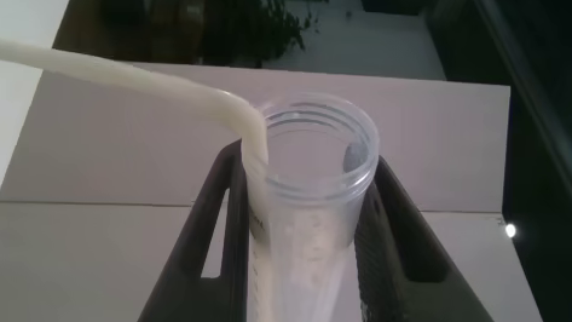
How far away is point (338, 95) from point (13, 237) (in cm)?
98.0

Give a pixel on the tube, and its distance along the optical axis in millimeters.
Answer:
(305, 230), 105 millimeters

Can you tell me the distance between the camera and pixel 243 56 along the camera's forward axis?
3.63 metres

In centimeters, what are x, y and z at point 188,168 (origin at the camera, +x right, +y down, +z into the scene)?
(-28.0, 2.3, 111.0)

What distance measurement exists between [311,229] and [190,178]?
1046 millimetres

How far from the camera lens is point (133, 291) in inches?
37.68

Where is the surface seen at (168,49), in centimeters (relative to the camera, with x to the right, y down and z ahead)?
(-100.6, -95.7, 334.2)

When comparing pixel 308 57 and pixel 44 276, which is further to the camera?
pixel 308 57

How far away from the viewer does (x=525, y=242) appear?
10.868 ft

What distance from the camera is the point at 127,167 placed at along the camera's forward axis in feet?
3.57

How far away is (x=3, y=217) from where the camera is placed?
3.301ft

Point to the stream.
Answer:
(62, 61)

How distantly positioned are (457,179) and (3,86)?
129.5cm

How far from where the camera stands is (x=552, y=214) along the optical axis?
3.17 metres

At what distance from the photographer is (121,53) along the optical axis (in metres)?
3.27

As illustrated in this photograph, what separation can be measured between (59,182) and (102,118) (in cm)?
21.5

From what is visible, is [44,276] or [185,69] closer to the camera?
[44,276]

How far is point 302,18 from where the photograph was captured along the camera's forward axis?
4116mm

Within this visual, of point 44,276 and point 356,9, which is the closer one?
point 44,276
